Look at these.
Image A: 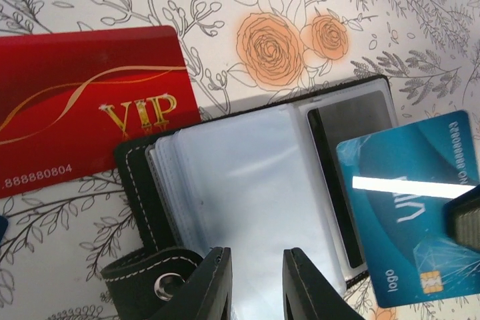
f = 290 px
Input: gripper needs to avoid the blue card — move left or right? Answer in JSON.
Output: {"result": "left"}
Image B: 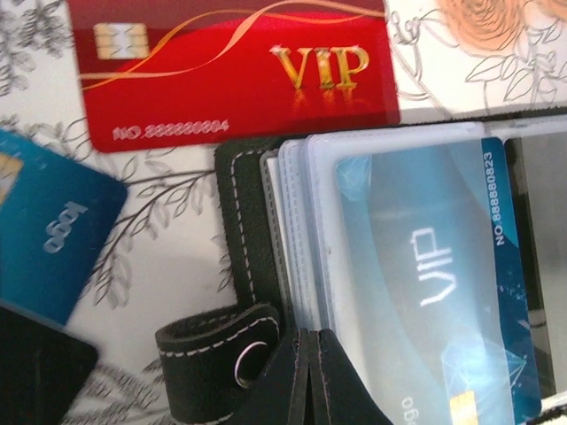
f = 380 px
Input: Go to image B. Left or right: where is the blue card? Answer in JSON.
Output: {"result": "left"}
